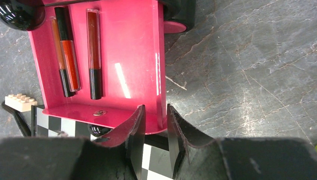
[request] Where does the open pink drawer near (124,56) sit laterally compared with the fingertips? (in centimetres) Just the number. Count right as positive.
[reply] -3.6
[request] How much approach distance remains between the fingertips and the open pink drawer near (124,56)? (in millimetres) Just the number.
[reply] 63
